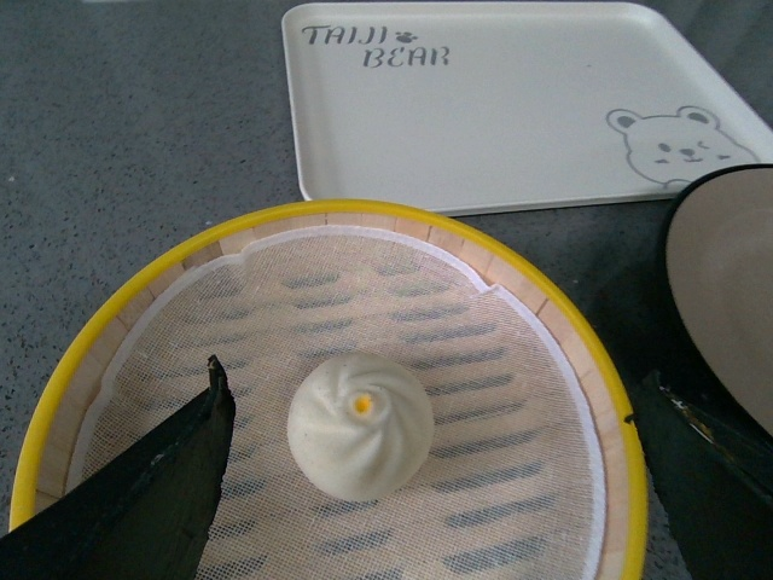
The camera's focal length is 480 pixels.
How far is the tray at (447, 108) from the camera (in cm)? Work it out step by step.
Real size ≈ 38.1 cm
Edges: (291, 108), (750, 108)
Apparent size = 750 - 291 = 459 px
Depth = focal length * real size / apparent size = 480 * 38.1 / 459 = 39.8 cm
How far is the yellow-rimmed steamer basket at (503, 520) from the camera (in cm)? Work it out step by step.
Real size ≈ 21.2 cm
Edges: (45, 389), (623, 389)
Apparent size = 623 - 45 = 578 px
Depth = focal length * real size / apparent size = 480 * 21.2 / 578 = 17.6 cm
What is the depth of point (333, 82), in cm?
39.8
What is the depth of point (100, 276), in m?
0.27
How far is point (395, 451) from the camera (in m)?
0.17
